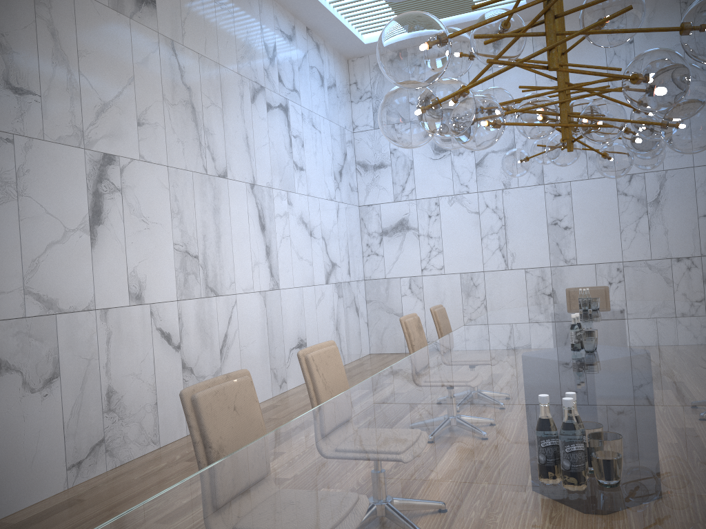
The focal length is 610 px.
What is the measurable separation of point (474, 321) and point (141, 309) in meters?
3.04

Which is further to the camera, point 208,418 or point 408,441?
point 208,418

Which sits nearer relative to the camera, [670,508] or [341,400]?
[670,508]

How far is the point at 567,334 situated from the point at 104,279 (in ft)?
11.6

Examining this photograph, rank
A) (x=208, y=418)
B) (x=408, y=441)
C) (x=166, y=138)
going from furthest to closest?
(x=166, y=138), (x=208, y=418), (x=408, y=441)

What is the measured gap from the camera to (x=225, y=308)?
20.9 feet

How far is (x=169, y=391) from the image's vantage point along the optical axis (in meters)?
5.45

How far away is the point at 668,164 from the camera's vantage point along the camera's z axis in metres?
8.62

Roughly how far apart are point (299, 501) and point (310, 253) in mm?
6960

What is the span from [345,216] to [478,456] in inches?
318

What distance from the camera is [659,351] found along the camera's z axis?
3.31m

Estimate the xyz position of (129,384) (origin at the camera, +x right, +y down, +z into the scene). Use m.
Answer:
(-1.82, 0.98, 5.00)

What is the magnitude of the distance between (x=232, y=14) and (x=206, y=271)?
3039 mm

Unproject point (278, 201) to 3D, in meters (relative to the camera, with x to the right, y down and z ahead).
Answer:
(-0.93, -0.79, 7.64)

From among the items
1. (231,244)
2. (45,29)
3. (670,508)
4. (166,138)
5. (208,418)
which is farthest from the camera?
(231,244)

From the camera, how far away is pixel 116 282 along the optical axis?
16.2 feet

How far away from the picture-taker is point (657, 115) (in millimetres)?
3013

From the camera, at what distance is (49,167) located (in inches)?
174

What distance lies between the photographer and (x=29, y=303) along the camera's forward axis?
417 cm

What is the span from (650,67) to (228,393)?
7.51 ft

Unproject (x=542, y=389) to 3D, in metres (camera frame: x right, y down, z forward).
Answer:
(0.80, 0.53, 2.57)

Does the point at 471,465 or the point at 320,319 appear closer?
the point at 471,465

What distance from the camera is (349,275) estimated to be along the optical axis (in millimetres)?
9701
